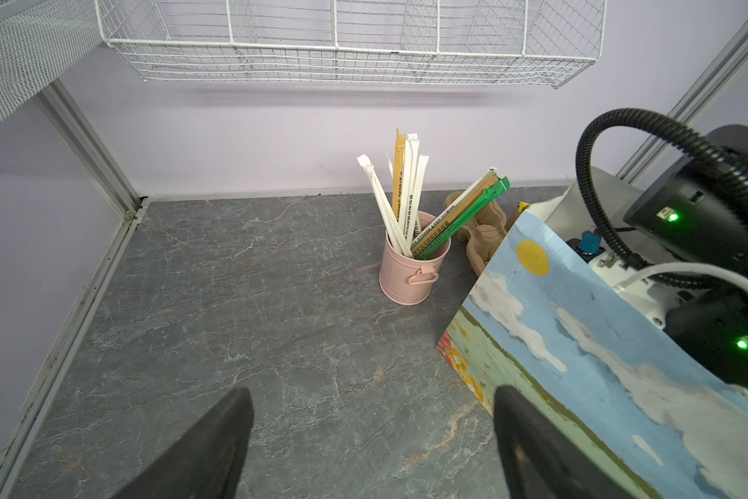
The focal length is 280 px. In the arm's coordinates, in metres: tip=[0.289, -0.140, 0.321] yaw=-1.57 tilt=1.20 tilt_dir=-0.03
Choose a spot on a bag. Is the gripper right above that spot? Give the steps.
Bag: pixel (590, 345)
Going straight down, the gripper lands at: (344, 484)
Offset right in the picture: about 0.198 m
Offset up in the picture: about 0.072 m
Picture right, in the arm's axes = (cos(yaw), sin(yaw)) = (cos(-1.57), sin(-1.57)) = (0.001, -1.000)
Picture up, in the arm's axes = (-sin(yaw), cos(yaw)) = (1.000, 0.001)
Move = offset right * picture right + offset up * picture up = 0.198 * (0.001, -1.000) + 0.072 * (1.000, 0.001) = (0.072, -0.198) m
Target = tip + move = (0.289, -0.140) + (0.072, -0.198) = (0.361, -0.338) m
Length of the move = sqrt(0.072^2 + (-0.198)^2) = 0.211 m
Lined up (within 0.02 m)? 0.211 >= 0.02, so no
